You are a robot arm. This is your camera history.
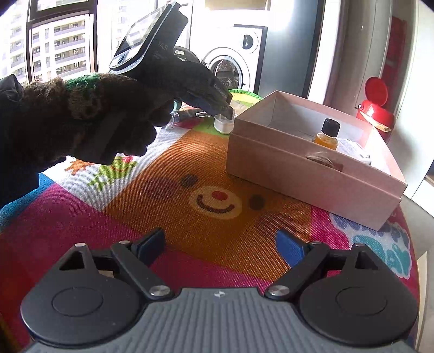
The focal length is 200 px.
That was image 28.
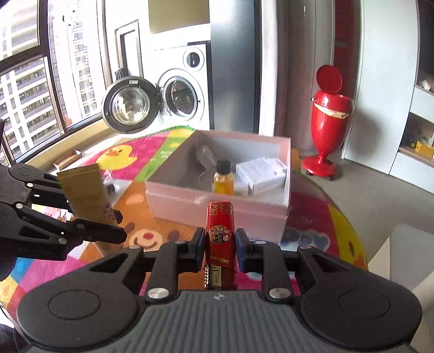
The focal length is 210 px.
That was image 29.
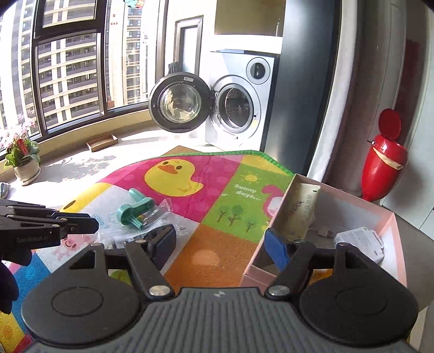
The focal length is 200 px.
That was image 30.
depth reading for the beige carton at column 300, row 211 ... 272mm.
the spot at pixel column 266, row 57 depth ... 1076mm.
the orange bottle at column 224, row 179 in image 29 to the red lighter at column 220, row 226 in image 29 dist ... 175mm.
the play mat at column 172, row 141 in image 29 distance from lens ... 551mm.
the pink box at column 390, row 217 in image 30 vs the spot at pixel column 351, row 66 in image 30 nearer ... The pink box at column 390, row 217 in image 30.
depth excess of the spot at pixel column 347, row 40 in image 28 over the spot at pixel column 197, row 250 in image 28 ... 704mm.
